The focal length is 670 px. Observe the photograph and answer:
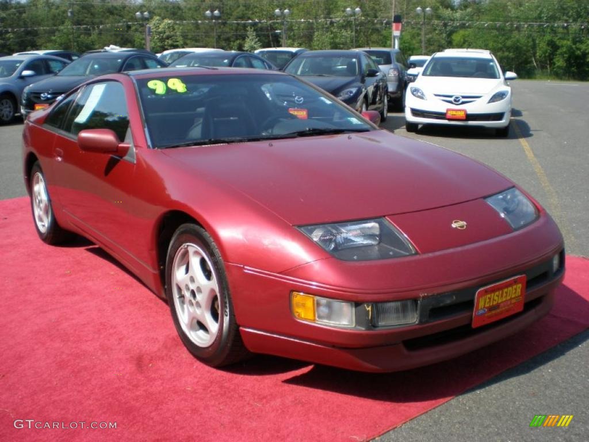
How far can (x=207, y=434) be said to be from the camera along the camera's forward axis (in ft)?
9.04

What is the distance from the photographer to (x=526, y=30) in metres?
51.9

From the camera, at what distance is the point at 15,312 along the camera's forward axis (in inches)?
164

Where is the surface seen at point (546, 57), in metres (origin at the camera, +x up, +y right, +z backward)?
(12.22, 18.79, -50.38)

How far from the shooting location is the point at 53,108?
536cm

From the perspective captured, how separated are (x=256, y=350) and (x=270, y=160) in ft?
3.42

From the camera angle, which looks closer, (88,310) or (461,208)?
(461,208)

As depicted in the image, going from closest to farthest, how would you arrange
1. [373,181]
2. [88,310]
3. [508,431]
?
1. [508,431]
2. [373,181]
3. [88,310]

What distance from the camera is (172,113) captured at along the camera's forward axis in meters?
4.06

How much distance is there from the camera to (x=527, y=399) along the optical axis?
297 cm

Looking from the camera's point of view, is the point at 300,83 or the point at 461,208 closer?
the point at 461,208

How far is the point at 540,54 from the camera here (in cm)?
5034

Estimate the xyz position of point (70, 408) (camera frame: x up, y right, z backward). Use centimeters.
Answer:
(-83, -99, -299)

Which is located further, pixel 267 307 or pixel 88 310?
pixel 88 310

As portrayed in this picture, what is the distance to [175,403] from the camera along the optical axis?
3016 mm

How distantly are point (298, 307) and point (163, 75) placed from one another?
2.21m

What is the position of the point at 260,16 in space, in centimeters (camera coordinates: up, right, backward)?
(1974, -326, -6531)

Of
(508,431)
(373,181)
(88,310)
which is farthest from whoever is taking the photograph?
(88,310)

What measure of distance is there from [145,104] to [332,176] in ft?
4.55

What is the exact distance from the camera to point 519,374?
3199mm

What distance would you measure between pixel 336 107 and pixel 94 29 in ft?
192

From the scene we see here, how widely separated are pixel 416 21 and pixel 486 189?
58.3m

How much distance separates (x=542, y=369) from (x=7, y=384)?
257 cm
